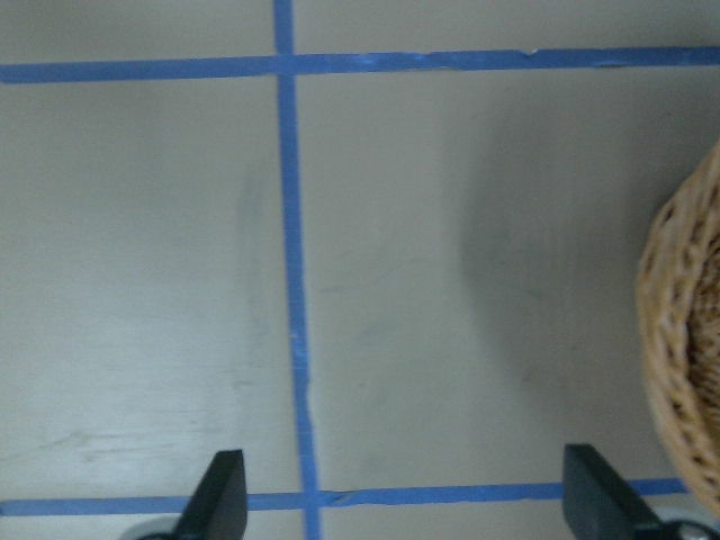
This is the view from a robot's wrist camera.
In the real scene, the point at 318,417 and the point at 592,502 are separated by 18.4 centimeters, point to point.
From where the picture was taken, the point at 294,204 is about 27.7 centimeters away.
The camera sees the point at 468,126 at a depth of 27.3 centimeters.
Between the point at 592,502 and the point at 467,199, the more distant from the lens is the point at 467,199.
